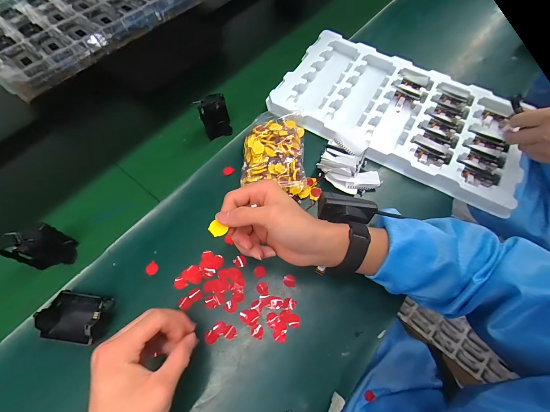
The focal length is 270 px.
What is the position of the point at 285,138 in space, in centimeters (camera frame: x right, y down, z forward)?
(1.6, -11.0, 43.5)

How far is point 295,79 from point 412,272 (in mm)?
398

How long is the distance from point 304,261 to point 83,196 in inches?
14.23

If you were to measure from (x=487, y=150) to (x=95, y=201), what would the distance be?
0.646 m

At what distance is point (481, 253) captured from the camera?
0.321m

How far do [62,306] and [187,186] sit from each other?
0.223 m

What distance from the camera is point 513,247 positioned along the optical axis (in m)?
0.309

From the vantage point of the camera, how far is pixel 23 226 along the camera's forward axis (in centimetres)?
43.9

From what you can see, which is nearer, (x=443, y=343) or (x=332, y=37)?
(x=332, y=37)

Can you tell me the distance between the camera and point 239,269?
1.219 ft

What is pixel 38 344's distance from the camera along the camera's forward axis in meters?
0.328

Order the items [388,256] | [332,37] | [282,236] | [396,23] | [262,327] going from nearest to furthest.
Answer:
1. [282,236]
2. [388,256]
3. [262,327]
4. [332,37]
5. [396,23]

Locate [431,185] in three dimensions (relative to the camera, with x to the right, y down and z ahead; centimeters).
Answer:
(25.5, -3.3, 43.4)

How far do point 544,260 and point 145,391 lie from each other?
16.99 inches

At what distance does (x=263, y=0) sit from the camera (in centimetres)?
73.7

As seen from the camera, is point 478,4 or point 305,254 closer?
point 305,254

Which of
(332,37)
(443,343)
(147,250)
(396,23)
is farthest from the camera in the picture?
(443,343)

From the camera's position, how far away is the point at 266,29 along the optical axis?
0.770 m

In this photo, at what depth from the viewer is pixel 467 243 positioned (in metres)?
0.321

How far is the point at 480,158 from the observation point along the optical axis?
45.3 centimetres

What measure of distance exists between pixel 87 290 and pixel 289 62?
52.9 centimetres

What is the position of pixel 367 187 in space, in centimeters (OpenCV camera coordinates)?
(14.8, -2.9, 42.4)

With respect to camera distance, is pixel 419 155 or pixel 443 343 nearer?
pixel 419 155
